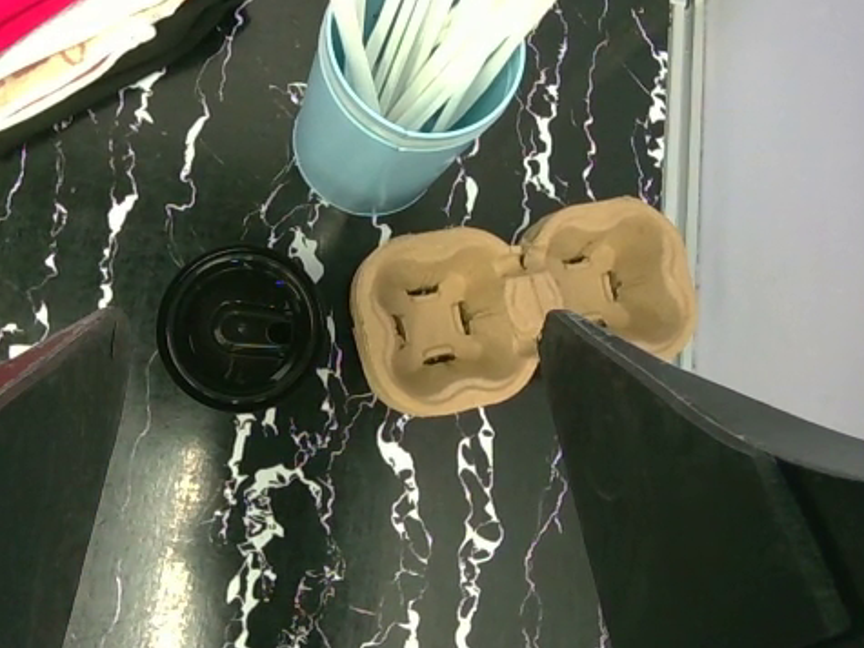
With fingers that open to 4 cm, is the lid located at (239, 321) narrow enough for the gripper to close around it? Answer yes or no.
Answer: no
in the photo, does the lid have to go down or up to get to the cup?
Answer: up
